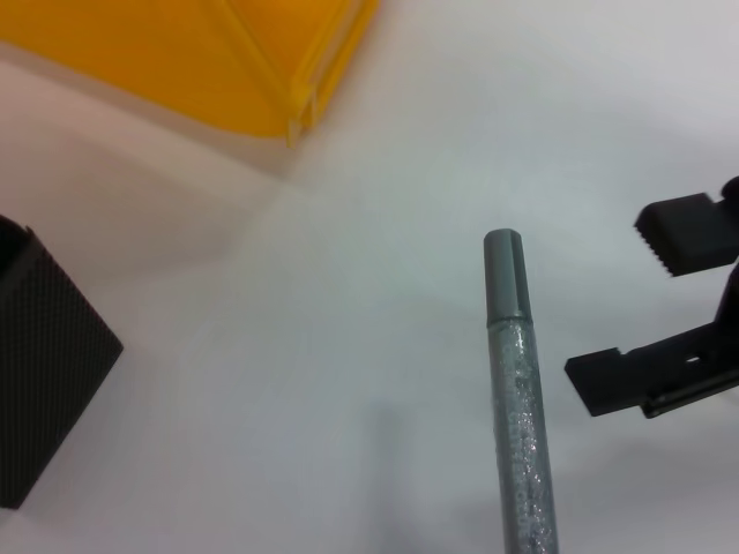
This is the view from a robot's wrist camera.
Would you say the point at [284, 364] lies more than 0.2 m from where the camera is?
yes
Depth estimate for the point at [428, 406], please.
It's 0.279 m away.
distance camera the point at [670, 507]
Close to 0.275 m.
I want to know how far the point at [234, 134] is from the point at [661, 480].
0.232 m or so.
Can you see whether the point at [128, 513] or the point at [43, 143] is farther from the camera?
The point at [43, 143] sits farther back.
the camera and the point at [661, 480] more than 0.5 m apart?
no
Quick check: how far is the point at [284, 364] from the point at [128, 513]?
Just about 0.077 m.
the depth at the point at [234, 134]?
The point at [234, 134] sits about 0.323 m away.
